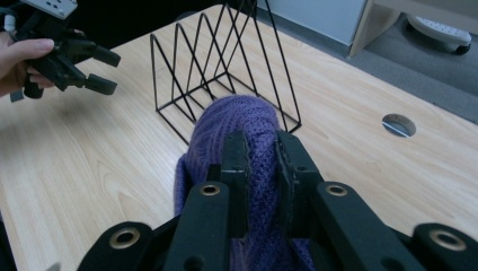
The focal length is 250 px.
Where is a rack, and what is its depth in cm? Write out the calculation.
Pixel: (213, 69)
Edge pixels: (153, 86), (286, 63)
Span in pixels = √((286 - 153)² + (86 - 63)²) = 135 px
Real span ≈ 26.7 cm
Distance = focal length · real span / span in pixels = 250 · 26.7 / 135 = 49.4 cm
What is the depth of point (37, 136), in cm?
40.2
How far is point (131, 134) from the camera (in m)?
0.397
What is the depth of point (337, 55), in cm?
147.8
